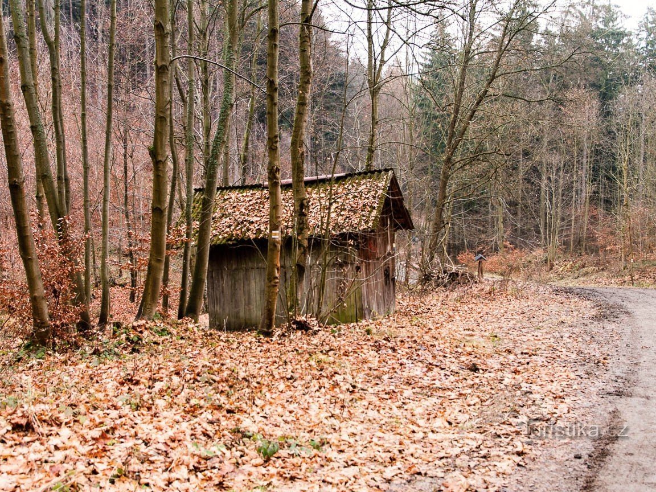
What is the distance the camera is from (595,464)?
4146 mm

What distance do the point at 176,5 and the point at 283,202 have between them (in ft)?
19.1

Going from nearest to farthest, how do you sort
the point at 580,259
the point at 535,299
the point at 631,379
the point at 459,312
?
the point at 631,379 → the point at 459,312 → the point at 535,299 → the point at 580,259

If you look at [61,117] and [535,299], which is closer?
[61,117]

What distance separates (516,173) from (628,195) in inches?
286

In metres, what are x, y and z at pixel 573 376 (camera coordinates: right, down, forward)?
(3.54, 1.88, 6.91)

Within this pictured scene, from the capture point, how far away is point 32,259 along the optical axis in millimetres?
6584

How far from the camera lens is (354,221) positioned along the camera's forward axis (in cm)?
1245

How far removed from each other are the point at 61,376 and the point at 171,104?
744 centimetres

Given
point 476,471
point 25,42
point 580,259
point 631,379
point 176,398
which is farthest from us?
point 580,259

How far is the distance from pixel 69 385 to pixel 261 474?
2961 millimetres

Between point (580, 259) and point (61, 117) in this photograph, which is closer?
point (61, 117)

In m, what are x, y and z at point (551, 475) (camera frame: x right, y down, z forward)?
(1.88, 1.92, 4.03)

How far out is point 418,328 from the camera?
10.8 metres

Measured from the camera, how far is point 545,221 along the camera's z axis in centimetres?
3709

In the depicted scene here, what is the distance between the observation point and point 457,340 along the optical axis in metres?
9.45

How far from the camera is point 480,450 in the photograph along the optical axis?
4.59 meters

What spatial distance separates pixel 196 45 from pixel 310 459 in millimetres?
16105

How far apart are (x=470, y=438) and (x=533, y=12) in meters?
15.9

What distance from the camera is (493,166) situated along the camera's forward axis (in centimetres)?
1762

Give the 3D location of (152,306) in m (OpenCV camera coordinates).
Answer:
(-3.30, 1.14, 8.98)

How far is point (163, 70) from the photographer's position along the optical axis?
8269 millimetres

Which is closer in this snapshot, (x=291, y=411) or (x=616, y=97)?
(x=291, y=411)
